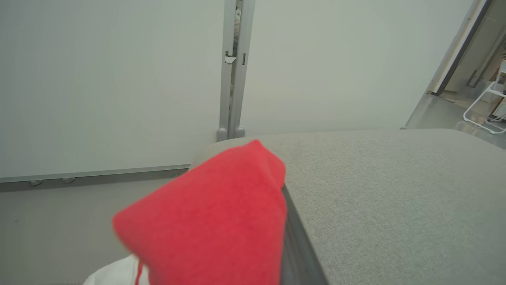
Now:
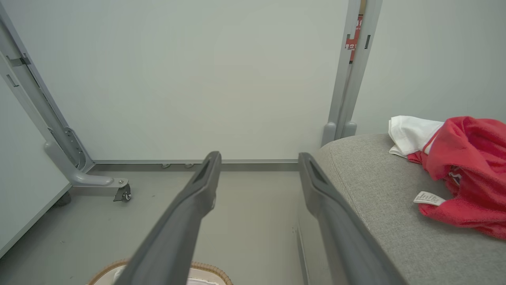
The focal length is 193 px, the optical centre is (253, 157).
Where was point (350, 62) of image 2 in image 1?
[232, 75]
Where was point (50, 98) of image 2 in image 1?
out of view
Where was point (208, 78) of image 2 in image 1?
[83, 77]
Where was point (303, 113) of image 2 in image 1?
[195, 118]
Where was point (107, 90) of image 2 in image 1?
out of view
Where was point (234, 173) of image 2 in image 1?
[128, 181]
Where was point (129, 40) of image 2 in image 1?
out of view
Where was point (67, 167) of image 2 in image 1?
out of view
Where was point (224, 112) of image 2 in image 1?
[107, 115]
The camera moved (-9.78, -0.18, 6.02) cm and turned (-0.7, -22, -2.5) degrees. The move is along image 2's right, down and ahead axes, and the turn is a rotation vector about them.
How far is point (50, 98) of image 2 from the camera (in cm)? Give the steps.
Match in image 1: out of view, so can't triangulate
Estimated depth ≈ 65.5 cm
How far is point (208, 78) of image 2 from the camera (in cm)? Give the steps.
Match in image 1: (83, 77)
Lens distortion: too large to triangulate
Estimated depth ≈ 60.1 cm
